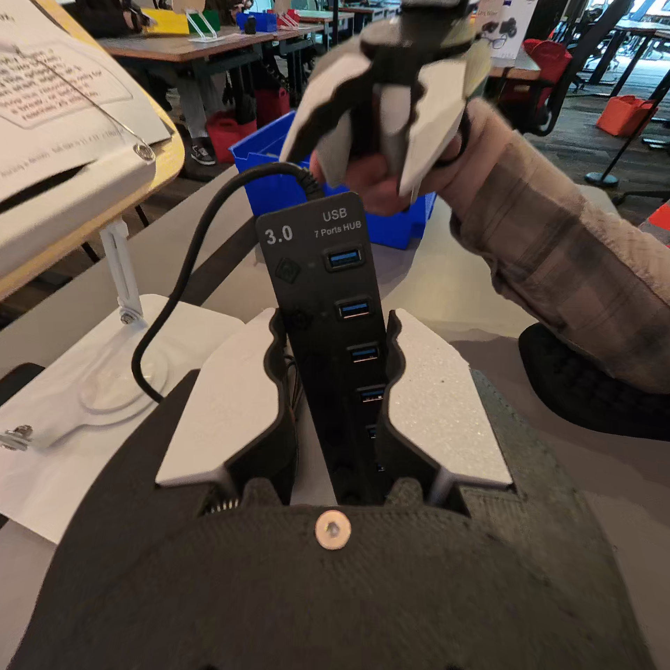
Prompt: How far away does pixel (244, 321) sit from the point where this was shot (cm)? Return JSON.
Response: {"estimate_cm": 33.3}

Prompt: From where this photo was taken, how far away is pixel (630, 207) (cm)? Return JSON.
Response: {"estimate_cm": 212.6}

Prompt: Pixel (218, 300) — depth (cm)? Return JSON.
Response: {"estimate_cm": 35.3}

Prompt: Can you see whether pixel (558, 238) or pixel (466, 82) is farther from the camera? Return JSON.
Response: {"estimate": "pixel (558, 238)"}

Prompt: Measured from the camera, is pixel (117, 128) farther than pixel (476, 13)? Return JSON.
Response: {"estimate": false}

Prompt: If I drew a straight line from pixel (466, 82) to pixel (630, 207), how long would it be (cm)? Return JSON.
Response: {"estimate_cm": 304.4}

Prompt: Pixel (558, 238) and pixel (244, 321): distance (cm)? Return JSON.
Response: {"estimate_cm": 31.6}

